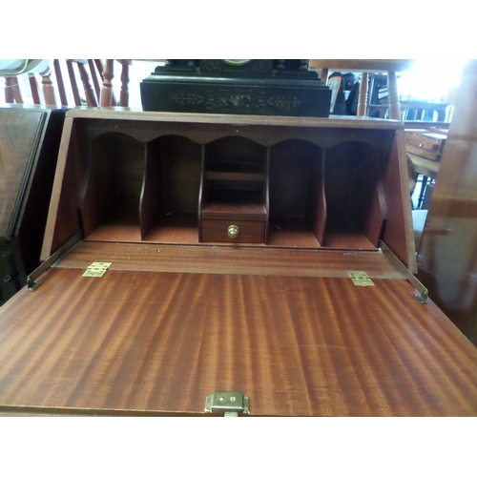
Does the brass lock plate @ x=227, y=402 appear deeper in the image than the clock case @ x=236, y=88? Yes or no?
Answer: no
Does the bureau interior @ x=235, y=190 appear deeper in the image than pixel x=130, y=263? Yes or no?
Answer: yes
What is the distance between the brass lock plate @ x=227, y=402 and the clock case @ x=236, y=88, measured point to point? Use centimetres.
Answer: around 62.7 centimetres
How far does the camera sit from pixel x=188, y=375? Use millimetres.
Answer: around 667 millimetres
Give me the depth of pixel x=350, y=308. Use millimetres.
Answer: around 808 millimetres
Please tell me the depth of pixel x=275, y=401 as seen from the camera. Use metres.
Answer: around 0.634 metres
